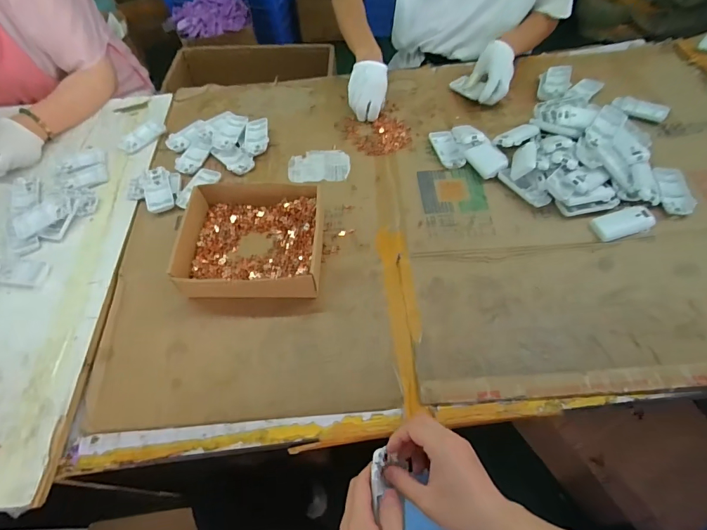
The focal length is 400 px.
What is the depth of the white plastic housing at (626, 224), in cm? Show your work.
Edges: (593, 231), (653, 214)
Physical size ≈ 10.3 cm
Apparent size = √((653 − 593)² + (231 − 214)²) = 62 px
Distance from the camera = focal length × physical size / apparent size = 400 × 10.3 / 62 = 66.5 cm
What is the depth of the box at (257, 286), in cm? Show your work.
Edges: (174, 243), (323, 243)
Physical size ≈ 24.0 cm
Apparent size = 323 − 174 = 149 px
Distance from the camera = focal length × physical size / apparent size = 400 × 24.0 / 149 = 64.4 cm
